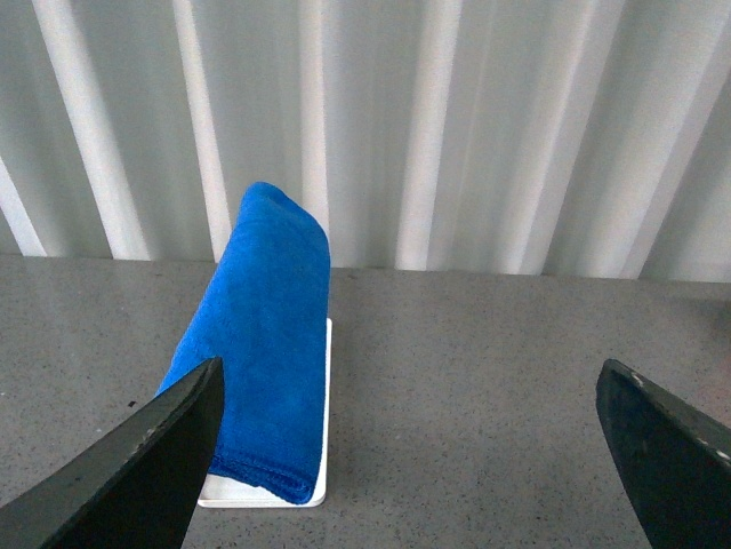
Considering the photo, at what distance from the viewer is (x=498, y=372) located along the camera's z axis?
516 mm

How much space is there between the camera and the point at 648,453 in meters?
0.084

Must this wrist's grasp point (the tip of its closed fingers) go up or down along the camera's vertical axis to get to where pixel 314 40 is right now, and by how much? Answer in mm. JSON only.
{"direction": "up", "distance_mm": 297}

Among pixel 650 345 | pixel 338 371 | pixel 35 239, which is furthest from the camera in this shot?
pixel 35 239

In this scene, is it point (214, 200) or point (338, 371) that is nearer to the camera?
point (338, 371)

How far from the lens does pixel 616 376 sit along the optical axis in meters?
0.095

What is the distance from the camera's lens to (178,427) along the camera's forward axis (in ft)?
0.260

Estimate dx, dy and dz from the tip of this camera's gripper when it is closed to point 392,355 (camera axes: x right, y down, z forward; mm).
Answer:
(23, 65, 431)

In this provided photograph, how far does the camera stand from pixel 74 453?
40.0 cm

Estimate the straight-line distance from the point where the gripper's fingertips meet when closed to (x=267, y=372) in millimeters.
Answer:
195

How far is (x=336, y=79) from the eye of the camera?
0.547 m

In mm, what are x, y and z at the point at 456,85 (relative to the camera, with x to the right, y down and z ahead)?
(112, -240, 555)

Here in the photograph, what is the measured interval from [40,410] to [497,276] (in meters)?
0.601

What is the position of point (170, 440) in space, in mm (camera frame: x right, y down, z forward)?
(-33, 27, 77)

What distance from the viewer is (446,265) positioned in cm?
72.1

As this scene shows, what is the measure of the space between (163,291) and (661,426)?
25.04 inches

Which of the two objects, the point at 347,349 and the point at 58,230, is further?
the point at 58,230

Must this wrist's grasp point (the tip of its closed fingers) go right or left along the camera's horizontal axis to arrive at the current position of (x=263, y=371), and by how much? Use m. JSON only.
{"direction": "left", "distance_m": 0.071}

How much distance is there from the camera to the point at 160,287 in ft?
2.074

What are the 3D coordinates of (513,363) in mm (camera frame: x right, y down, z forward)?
(173, 95, 531)

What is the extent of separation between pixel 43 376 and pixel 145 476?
512mm

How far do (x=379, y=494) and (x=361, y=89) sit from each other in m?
0.460

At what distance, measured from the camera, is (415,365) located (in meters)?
0.519

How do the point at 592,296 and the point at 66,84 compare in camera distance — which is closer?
the point at 66,84

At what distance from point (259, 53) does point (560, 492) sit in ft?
1.884

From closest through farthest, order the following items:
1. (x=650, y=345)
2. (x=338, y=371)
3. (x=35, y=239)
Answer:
(x=338, y=371) → (x=650, y=345) → (x=35, y=239)

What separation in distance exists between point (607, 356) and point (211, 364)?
56.7 centimetres
